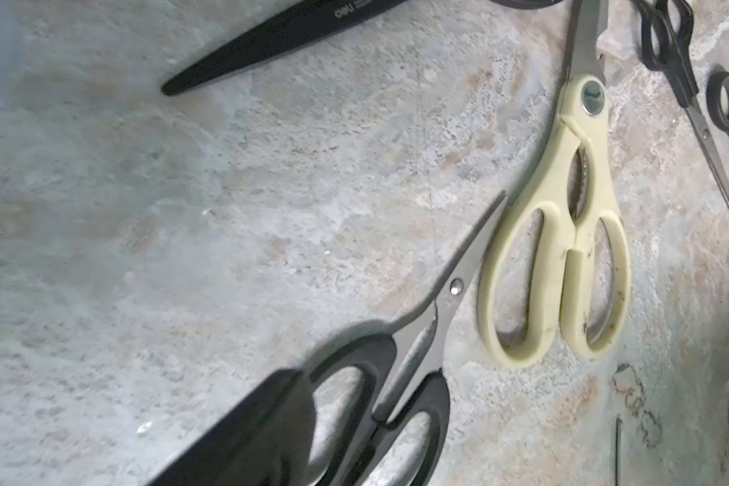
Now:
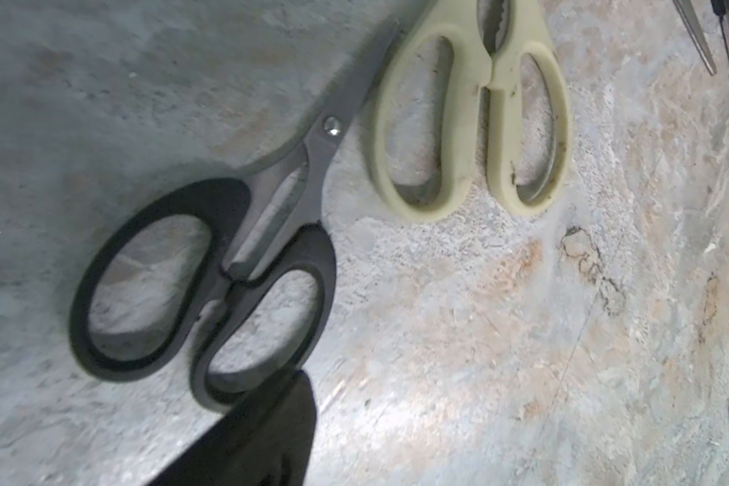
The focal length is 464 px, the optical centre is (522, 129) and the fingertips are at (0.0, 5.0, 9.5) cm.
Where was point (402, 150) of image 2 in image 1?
[500, 302]
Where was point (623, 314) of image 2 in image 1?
[659, 446]
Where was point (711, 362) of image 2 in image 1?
out of view
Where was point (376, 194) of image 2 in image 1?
[481, 342]
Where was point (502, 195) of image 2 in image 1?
[573, 341]
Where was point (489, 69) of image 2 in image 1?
[573, 235]
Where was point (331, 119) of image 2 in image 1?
[456, 281]
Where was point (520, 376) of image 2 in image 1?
out of view
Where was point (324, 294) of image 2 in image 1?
[438, 433]
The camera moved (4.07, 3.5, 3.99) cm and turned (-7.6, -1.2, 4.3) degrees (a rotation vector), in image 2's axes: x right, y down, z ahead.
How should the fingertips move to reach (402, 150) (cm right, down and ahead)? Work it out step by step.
Match in image 1: (500, 302)
Lens distortion: small
With the camera's turn undone = (500, 302) rotated by (7.6, 1.2, -4.3) degrees = (521, 236)
Parallax in x = 521 - 402 = 119 px
Pixels from centre = 521 - 522 = -1 px
Depth = (focal length × move right - pixels from centre × move ahead) / parallax = (464 × 4.07 - (-1) × 3.99) / 119 = (1888.48 - (-3.99)) / 119 = 1892.47 / 119 = 15.9 cm
Right of the camera = (x - centre x) × depth / focal length = (402 - 522) × 15.9 / 464 = -4.1 cm
Down from the camera = (y - centre y) × depth / focal length = (150 - 129) × 15.9 / 464 = 0.7 cm
From the fingertips = (right, down, depth) - fingertips = (-4.1, 0.7, 15.9) - (0.0, 5.0, 9.5) = (-4.1, -4.3, 6.4) cm
Between the fingers? no
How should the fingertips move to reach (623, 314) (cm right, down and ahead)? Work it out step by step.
Match in image 1: (659, 446)
Lens distortion: small
With the camera's turn undone = (659, 446) rotated by (7.6, 1.2, -4.3) degrees = (679, 354)
Parallax in x = 679 - 623 = 56 px
Pixels from centre = 679 - 522 = 157 px
Depth = (focal length × move right - pixels from centre × move ahead) / parallax = (464 × 4.07 - 157 × 3.99) / 56 = (1888.48 - 626.43) / 56 = 1262.05 / 56 = 22.5 cm
Right of the camera ≈ 4.9 cm
Down from the camera ≈ 8.4 cm
From the fingertips = (right, down, depth) - fingertips = (4.9, 8.4, 22.5) - (0.0, 5.0, 9.5) = (4.9, 3.4, 13.0) cm
Between the fingers? no
